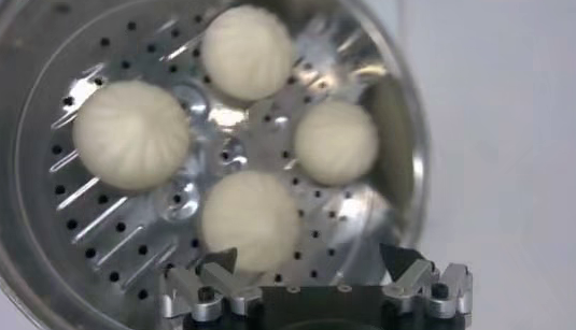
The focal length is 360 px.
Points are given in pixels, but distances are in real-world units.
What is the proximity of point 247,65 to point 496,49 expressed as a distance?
1.099ft

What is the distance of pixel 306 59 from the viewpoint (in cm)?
33.5

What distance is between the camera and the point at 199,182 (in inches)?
11.11

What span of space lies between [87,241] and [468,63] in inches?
18.08

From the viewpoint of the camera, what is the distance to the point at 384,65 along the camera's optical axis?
1.000 ft

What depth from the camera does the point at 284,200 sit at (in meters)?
0.262

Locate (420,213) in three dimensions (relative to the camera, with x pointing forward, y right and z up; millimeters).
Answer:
(270, 101, -37)

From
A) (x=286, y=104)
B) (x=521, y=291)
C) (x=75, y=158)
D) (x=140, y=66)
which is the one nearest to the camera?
(x=75, y=158)

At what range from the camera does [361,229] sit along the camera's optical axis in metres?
0.316

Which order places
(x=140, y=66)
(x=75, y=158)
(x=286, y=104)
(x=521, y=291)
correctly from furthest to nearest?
1. (x=521, y=291)
2. (x=286, y=104)
3. (x=140, y=66)
4. (x=75, y=158)

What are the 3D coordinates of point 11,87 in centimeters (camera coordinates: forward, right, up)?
(22.8, -17.5, 4.9)

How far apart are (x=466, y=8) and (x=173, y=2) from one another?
38.1cm

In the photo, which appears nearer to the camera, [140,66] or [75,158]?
[75,158]

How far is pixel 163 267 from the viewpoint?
0.843 feet

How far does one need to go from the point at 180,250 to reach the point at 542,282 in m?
0.361

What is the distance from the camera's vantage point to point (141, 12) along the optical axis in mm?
291

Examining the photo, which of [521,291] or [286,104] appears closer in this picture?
[286,104]

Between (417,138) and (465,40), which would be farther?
(465,40)

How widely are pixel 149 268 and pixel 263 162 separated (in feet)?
0.396

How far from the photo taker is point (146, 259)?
254mm

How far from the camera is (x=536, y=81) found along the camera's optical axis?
0.400m

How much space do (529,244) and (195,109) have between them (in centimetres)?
36.9

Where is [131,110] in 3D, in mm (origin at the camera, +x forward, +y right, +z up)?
(229, -99, 35)
